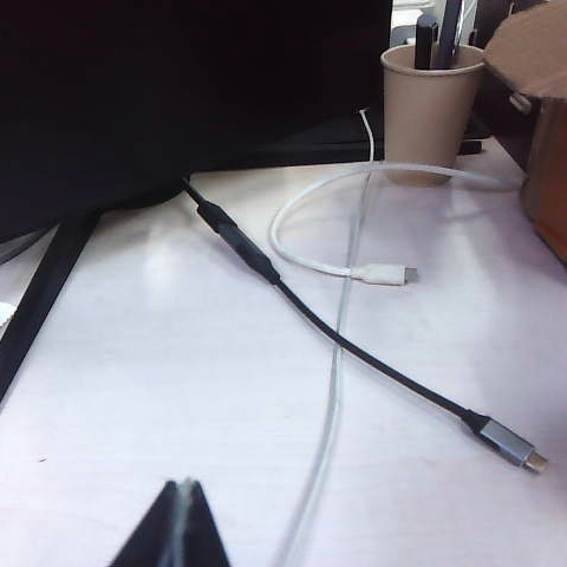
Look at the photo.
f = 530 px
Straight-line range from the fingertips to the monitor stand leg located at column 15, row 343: 242 mm.
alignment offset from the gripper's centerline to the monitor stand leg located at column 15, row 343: Left by 119 mm and down by 98 mm.
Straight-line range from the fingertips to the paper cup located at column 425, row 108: 367 mm.
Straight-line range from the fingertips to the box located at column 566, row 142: 314 mm.
